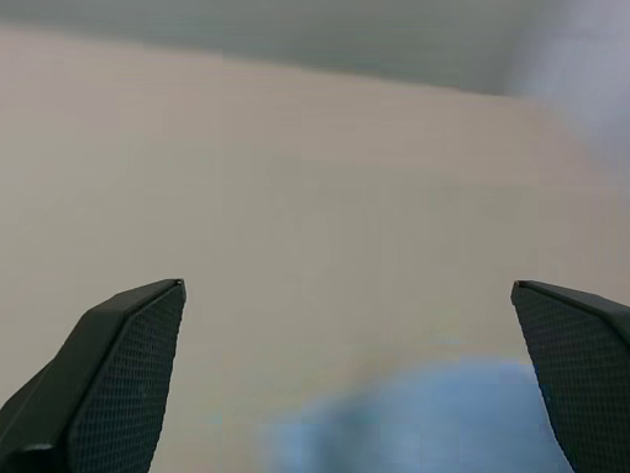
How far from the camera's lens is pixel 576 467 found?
0.081 meters

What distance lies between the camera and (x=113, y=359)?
0.066 metres

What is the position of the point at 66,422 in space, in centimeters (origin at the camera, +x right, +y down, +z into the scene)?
(-3.0, 2.2, 5.6)

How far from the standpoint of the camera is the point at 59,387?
60mm

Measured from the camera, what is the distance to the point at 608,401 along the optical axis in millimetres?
74

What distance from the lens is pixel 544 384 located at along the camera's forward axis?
3.69 inches

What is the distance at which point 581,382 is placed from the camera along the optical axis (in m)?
0.081

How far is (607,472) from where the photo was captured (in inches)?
2.92

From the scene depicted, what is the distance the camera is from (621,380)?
7.1 cm

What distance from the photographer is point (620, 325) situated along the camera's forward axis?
7.3 cm

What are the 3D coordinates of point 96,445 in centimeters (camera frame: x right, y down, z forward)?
(-2.8, 2.7, 6.1)

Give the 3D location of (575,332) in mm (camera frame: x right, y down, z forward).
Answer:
(44, 16, 83)

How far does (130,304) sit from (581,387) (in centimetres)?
7.5
